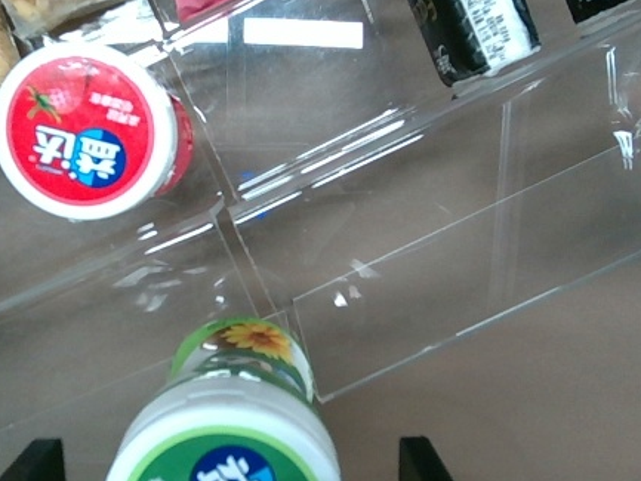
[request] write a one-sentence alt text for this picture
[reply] A robot gripper's view of a clear plastic display with a few packaged items and empty spaces in it.
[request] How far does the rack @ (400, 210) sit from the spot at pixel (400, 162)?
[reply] I'd say 30 mm.
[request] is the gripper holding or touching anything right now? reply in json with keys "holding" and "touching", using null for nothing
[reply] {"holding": null, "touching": null}
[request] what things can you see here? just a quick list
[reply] red and white container, green and white container, black package, clear plastic dividers, black gripper tips
